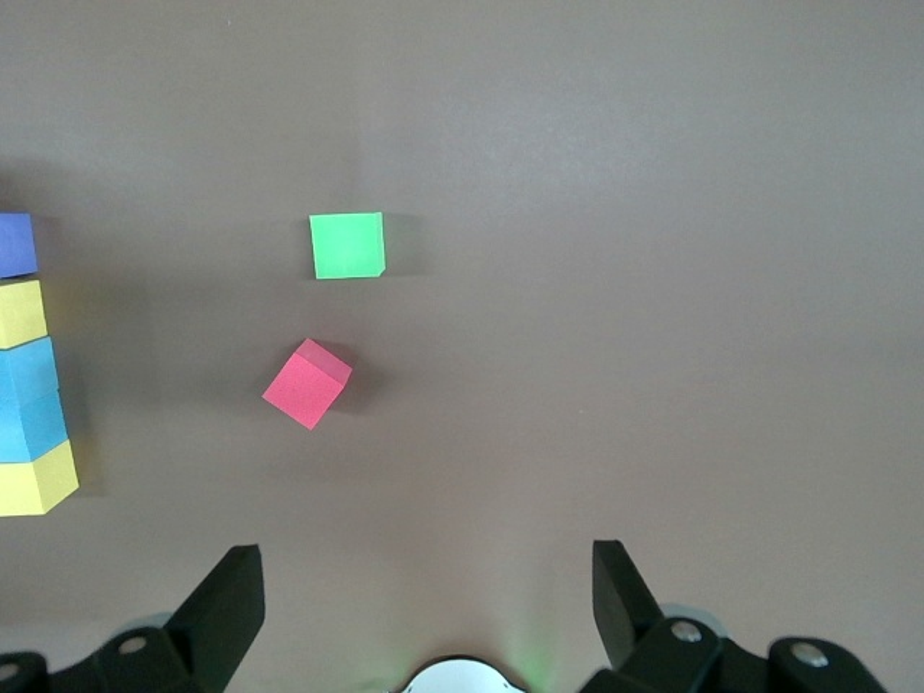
Q1. If the image is revealed gradually from the bottom up, which of the yellow block at <33, 487> or the green cube at <348, 241> appears first?
A1. the yellow block

Q2. Which of the image's two halves, left or right, should you print if you want the yellow block at <33, 487> in the print?
A2. left

Q3. A caption banner slides in from one edge of the photo. From which edge, bottom or top, must it come to cover the green cube at <348, 241> before the yellow block at <33, 487>?
A3. top

Q4. If the purple block at <18, 244> were in the middle of the frame, which direction, right or left, would the camera turn to put the green cube at <348, 241> there instead?
A4. right

Q5. As a shutter curtain closes across the frame starting from the left, which is hidden last, the green cube at <348, 241> or the yellow block at <33, 487>?
A5. the green cube

